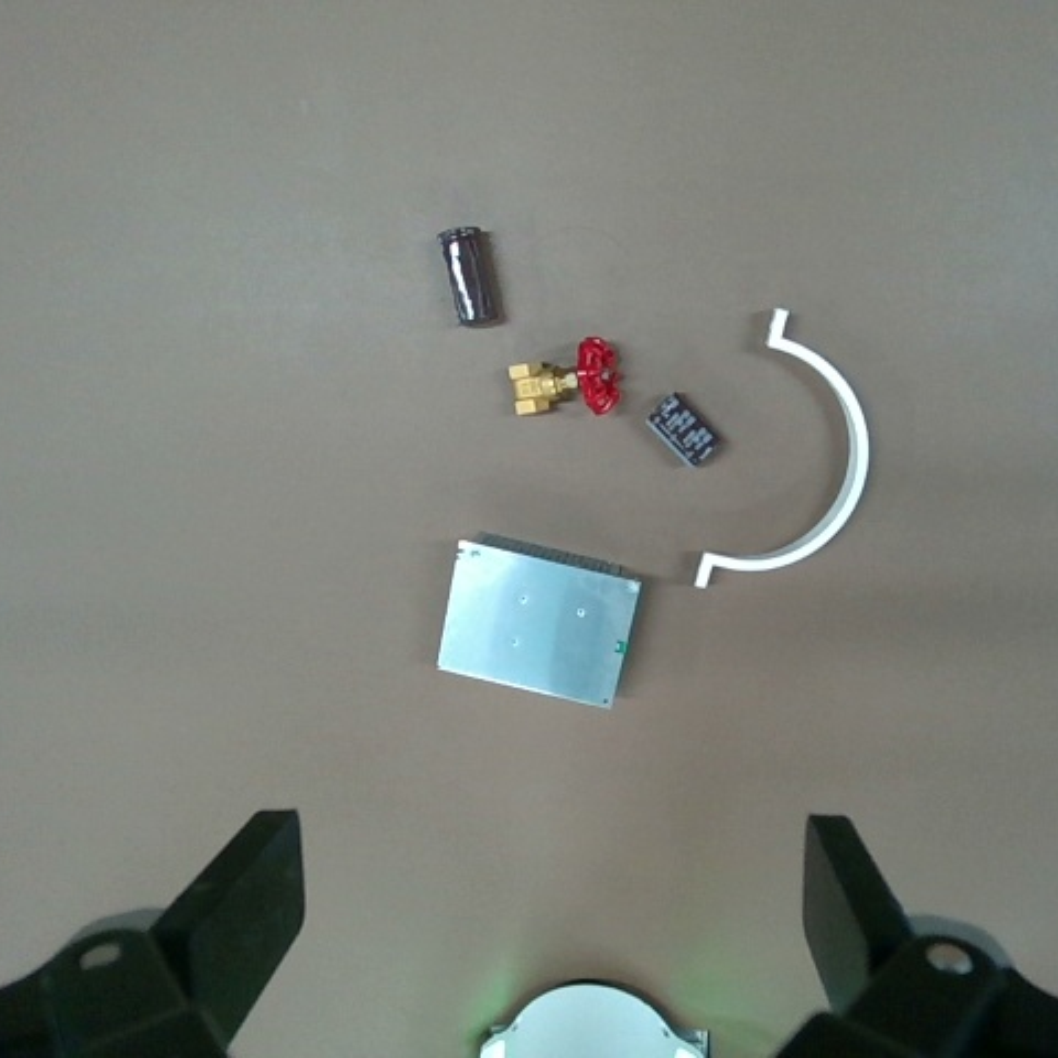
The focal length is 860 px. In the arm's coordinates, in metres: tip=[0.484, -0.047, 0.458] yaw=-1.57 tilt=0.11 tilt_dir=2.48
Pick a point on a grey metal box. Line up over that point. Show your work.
Grey metal box: at (538, 618)
Spot straight below the gripper: (636, 510)
Error right in the picture ≈ -0.069 m
Error up in the picture ≈ -0.071 m
Picture right, in the arm's axes = (cos(yaw), sin(yaw)) = (cos(-1.57), sin(-1.57)) = (0.001, -1.000)
Picture up, in the arm's axes = (-sin(yaw), cos(yaw)) = (1.000, 0.001)
Move = error right × picture right + error up × picture up = -0.069 × (0.001, -1.000) + (-0.071) × (1.000, 0.001) = (-0.071, 0.069) m
New position = tip + move = (0.484, -0.047) + (-0.071, 0.069) = (0.413, 0.022) m
Length of the move = √((-0.071)² + 0.069²) = 0.099 m
Lined up before the move (within 0.02 m)? 0.099 ≥ 0.02, so no
